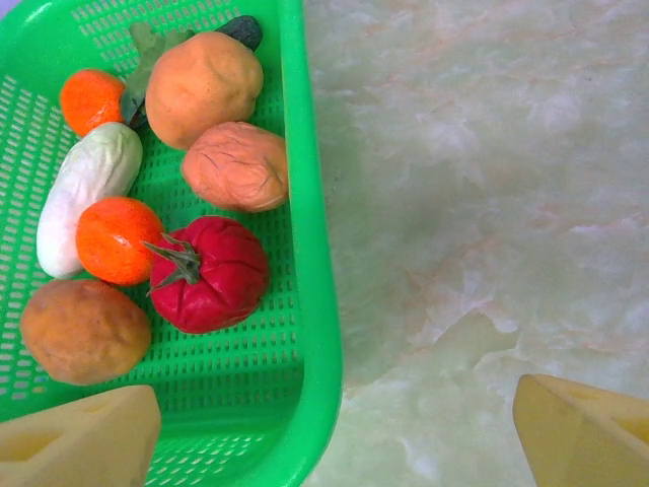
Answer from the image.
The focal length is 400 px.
The camera is separated from the red tomato at pixel (208, 274) by nine inches.
The camera sees the surface at (368, 15) at a depth of fourteen inches.
The camera sees the surface at (354, 229) at a depth of eleven inches.
Taking depth into account, the red tomato at pixel (208, 274) and the surface at (580, 206) are nine inches apart.
Relative to the camera, the surface at (372, 85) sits at a depth of thirteen inches.
Along the camera's viewing axis, the surface at (347, 303) is ten inches out.
Looking through the camera, the surface at (492, 211) is about ten inches away.
Relative to the camera, the surface at (20, 340) sits at a depth of eleven inches.
